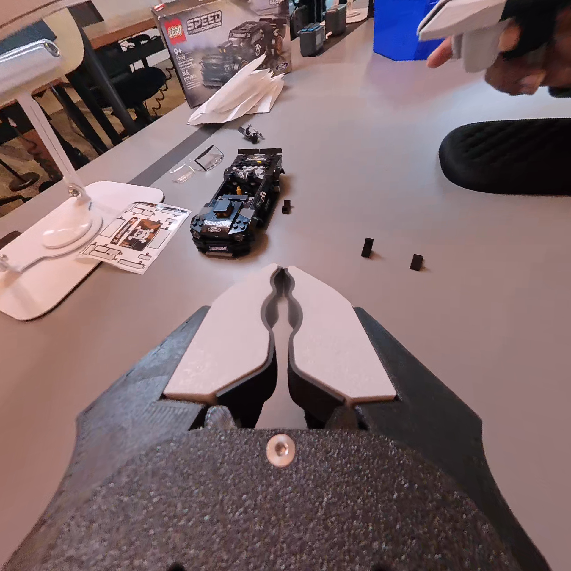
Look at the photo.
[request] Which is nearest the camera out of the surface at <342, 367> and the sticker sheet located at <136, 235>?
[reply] That would be the surface at <342, 367>.
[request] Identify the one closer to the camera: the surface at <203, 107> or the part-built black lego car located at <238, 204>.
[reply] The part-built black lego car located at <238, 204> is the nearer one.
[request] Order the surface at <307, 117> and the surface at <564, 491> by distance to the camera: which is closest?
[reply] The surface at <564, 491> is closest.
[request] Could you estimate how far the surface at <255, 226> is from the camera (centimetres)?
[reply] Roughly 25 cm from the viewpoint.
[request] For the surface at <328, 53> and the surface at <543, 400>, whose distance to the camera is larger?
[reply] Looks like the surface at <328, 53>.
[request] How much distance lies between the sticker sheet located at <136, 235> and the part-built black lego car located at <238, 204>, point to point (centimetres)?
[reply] About 14 cm apart.
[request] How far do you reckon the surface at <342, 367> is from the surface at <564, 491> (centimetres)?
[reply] About 16 cm.
